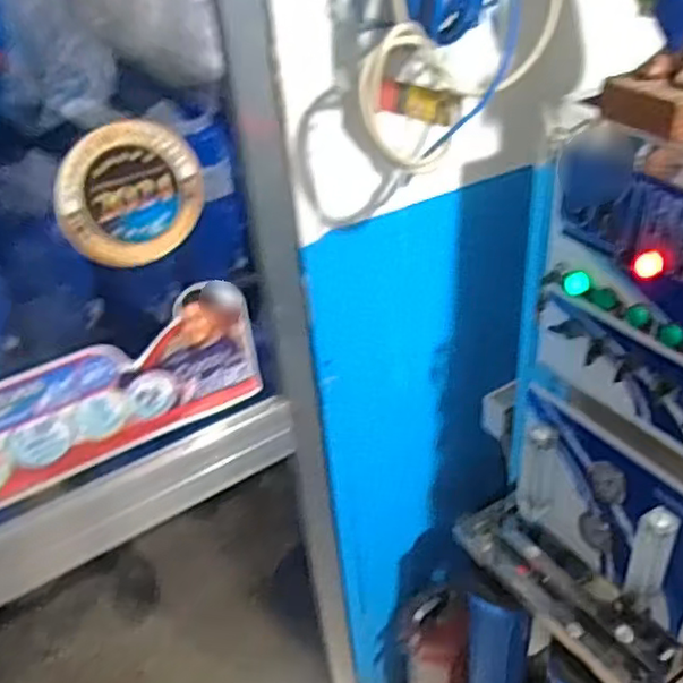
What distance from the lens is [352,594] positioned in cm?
134.7

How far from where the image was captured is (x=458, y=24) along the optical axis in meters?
0.786

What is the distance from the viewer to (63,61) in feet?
4.893

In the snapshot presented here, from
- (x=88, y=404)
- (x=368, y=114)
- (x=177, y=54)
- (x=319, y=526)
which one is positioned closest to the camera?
(x=368, y=114)

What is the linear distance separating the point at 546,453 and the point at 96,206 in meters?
0.694

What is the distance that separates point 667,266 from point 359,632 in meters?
0.945

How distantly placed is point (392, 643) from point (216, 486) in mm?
663

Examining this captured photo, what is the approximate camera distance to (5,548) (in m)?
0.916

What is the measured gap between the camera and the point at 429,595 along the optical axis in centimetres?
146.3

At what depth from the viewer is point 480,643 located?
1258 millimetres

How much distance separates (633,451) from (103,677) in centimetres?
145.2

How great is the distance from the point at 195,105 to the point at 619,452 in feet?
3.607

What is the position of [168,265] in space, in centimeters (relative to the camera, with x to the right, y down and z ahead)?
(-38.3, -16.5, 173.7)

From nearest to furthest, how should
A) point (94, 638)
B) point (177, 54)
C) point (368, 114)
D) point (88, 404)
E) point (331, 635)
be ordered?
point (368, 114), point (88, 404), point (331, 635), point (177, 54), point (94, 638)

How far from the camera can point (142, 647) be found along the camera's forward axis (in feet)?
6.047

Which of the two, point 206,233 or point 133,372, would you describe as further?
point 206,233

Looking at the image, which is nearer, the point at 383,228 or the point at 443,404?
the point at 383,228

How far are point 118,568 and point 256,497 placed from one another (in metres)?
0.396

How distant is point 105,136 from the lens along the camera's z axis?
2.539ft

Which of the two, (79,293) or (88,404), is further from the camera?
(79,293)

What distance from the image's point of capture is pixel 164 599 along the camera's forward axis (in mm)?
1907

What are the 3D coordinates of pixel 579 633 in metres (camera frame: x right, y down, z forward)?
(0.343, 0.422, 1.015)

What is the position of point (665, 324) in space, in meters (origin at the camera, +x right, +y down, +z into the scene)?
(0.371, -0.020, 0.824)
